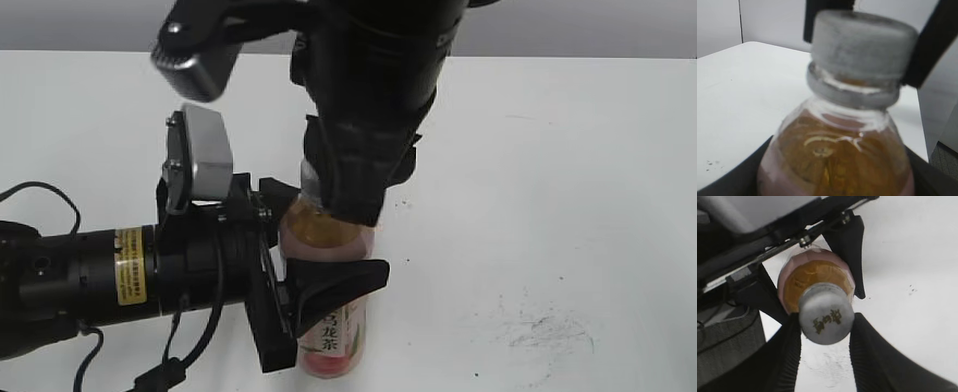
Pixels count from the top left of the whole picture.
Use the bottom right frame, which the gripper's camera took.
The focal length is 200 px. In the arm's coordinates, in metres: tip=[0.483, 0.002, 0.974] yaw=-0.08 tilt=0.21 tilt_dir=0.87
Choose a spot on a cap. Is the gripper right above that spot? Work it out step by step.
Cap: at (826, 313)
Going straight down, the gripper lands at: (826, 328)
Gap right in the image ≈ -0.003 m
Gap up in the image ≈ 0.018 m
Image right, in the arm's axes = (cos(yaw), sin(yaw)) = (cos(-0.08), sin(-0.08)) = (0.997, -0.080)
Image up, in the arm's axes = (-sin(yaw), cos(yaw)) = (0.080, 0.997)
Move = gap right · image right + gap up · image up = -0.003 · (0.997, -0.080) + 0.018 · (0.080, 0.997) = (-0.002, 0.018) m
Target = tip + move = (0.483, 0.002) + (-0.002, 0.018) = (0.481, 0.020) m
Length of the move = √((-0.002)² + 0.018²) = 0.018 m
Lined up (within 0.02 m)? 0.018 < 0.02, so yes
